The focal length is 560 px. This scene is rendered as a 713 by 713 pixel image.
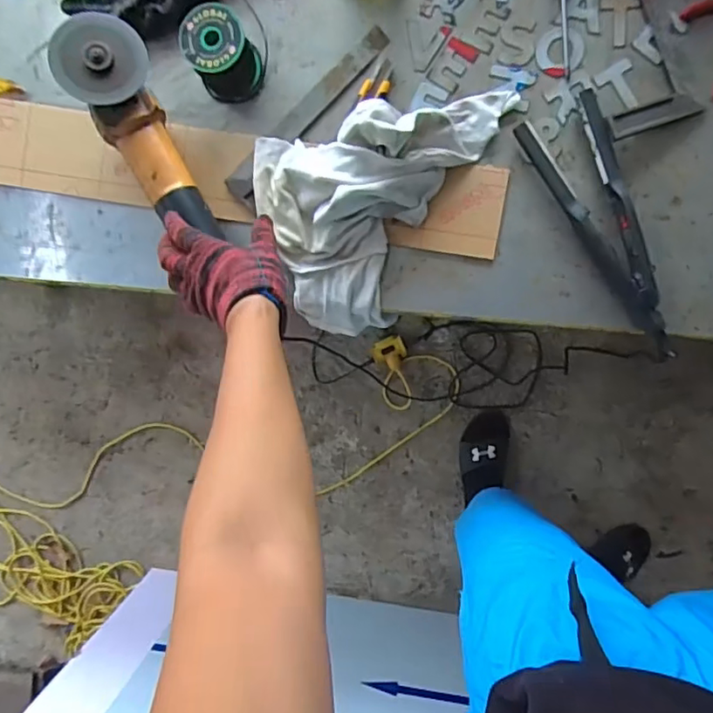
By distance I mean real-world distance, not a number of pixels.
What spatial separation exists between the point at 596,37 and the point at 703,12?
11.4cm

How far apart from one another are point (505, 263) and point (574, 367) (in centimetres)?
79.0

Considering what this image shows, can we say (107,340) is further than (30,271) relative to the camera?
Yes

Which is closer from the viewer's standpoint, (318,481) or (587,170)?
(587,170)

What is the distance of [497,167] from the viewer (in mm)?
631

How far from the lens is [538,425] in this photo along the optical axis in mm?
1364

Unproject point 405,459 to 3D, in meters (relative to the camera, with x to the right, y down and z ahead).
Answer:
(0.126, 0.264, 1.419)

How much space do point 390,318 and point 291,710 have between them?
48.6cm

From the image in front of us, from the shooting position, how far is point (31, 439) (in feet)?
5.099

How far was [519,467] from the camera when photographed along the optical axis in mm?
1385

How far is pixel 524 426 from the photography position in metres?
1.374

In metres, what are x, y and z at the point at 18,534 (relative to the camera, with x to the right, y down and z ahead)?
(-0.948, 0.501, 1.584)

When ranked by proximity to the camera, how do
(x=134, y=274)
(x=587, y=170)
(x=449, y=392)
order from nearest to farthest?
(x=587, y=170)
(x=134, y=274)
(x=449, y=392)

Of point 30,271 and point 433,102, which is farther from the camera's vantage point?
point 30,271

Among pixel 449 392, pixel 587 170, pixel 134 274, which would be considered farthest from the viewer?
pixel 449 392

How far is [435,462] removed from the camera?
1.410 m

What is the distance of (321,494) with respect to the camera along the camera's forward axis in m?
1.436

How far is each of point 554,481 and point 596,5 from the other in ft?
3.475

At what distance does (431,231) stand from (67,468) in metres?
1.406

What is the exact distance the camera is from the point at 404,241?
0.646 m

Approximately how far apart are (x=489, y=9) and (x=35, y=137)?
56.3 cm

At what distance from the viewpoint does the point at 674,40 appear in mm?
608

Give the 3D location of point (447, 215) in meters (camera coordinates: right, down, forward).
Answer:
(0.104, -0.161, 0.638)
